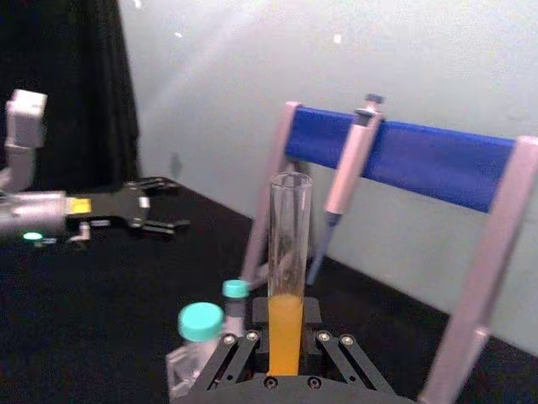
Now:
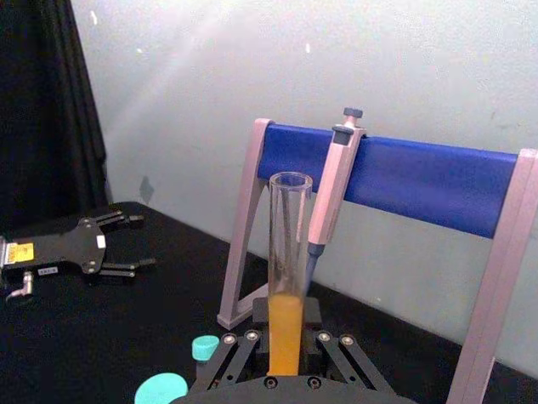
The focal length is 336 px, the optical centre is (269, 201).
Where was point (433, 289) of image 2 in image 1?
[439, 266]
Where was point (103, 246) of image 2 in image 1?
[146, 206]
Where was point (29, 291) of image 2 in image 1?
[87, 237]
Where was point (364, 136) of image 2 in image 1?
[383, 120]
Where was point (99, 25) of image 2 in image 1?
[141, 8]
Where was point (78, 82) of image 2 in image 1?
[118, 62]
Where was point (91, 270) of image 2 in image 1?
[137, 224]
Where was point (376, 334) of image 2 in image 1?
[384, 303]
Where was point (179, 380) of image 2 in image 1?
[216, 310]
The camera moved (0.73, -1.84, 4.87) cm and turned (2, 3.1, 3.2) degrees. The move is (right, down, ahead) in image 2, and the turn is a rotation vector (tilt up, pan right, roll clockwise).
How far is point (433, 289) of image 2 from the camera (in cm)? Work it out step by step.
Match in image 1: (439, 266)
Lens distortion: small
Without the rotation = (439, 266) rotated by (-2, -3.1, -3.2) degrees = (421, 267)
Parallax in y = 267 - 289 = -22 px
Pixels from centre = 267 - 201 = 66 px
Depth = (focal length * move down - pixels from centre * move ahead) / parallax = (336 * (-1.84) - 66 * 4.87) / (-22) = (-618.24 - 321.42) / (-22) = -939.66 / (-22) = 42.7 cm
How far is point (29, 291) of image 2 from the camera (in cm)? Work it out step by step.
Match in image 1: (87, 237)
Lens distortion: small
Without the rotation = (87, 237) rotated by (-2, -3.1, -3.2) degrees = (65, 261)
Parallax in x = 65 - 29 = 36 px
Pixels from centre = 65 - 269 = -204 px
Depth = (focal length * move right - pixels from centre * move ahead) / parallax = (336 * 0.73 - (-204) * 4.87) / 36 = (245.28 - (-993.48)) / 36 = 1238.76 / 36 = 34.4 cm
